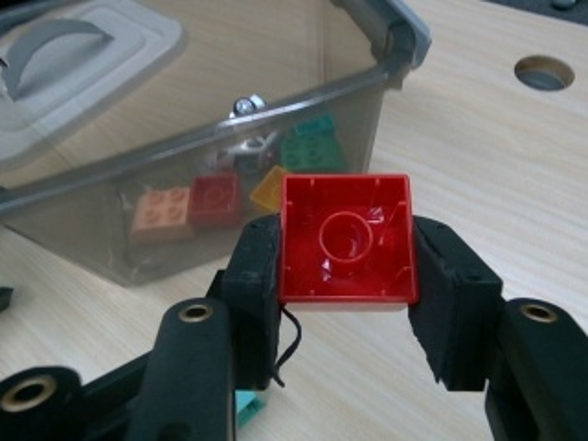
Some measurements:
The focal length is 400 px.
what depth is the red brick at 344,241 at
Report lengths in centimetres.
10.3cm.
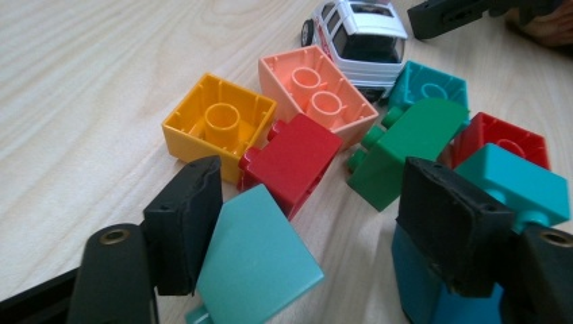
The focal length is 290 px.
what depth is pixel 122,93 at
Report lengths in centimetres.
13.5cm.
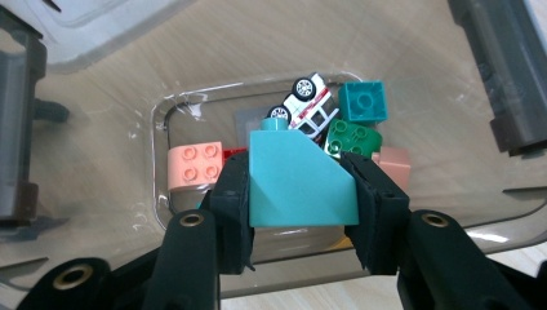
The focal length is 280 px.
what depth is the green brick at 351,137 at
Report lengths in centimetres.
21.8cm.
